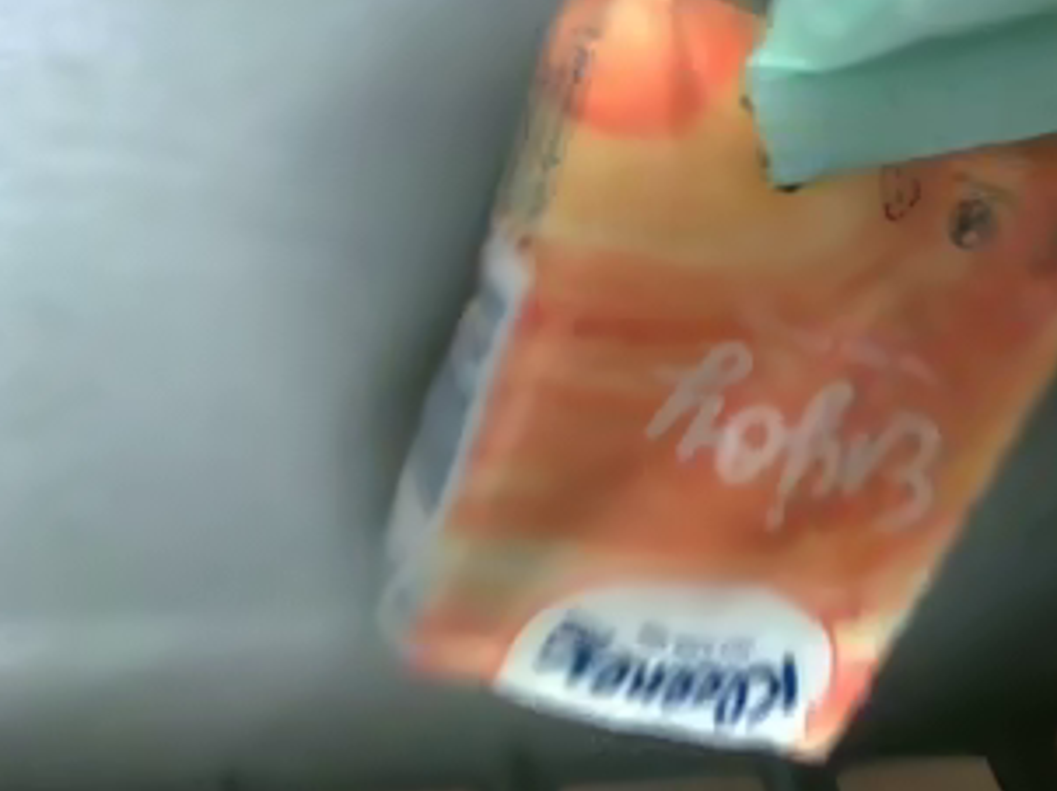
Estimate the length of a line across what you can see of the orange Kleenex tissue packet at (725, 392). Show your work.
True size ≈ 5.3 cm
Edges: (482, 277), (972, 510)
Size in the image = √((972 - 482)² + (510 - 277)²) = 543 px
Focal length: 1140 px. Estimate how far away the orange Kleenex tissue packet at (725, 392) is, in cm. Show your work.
Distance = focal length · true size / size in the image = 1140 · 5.3 / 543 = 11.1 cm
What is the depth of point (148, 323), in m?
0.115
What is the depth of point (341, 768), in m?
0.145
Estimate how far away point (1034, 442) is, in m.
0.129
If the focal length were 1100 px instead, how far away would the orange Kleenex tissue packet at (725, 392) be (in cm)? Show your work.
Distance = focal length · true size / size in the image = 1100 · 5.3 / 543 = 10.7 cm
